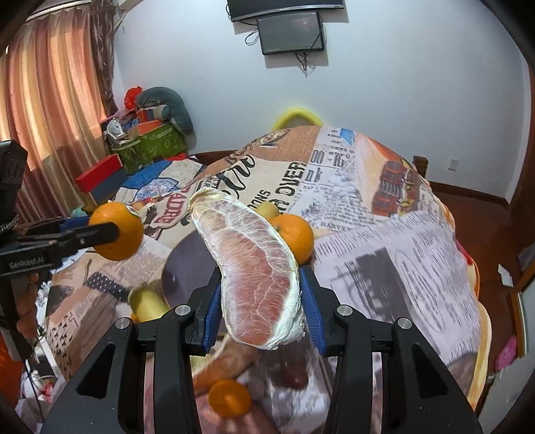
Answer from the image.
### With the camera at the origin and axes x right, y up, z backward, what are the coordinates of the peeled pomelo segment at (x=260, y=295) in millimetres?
(0, -36, -97)

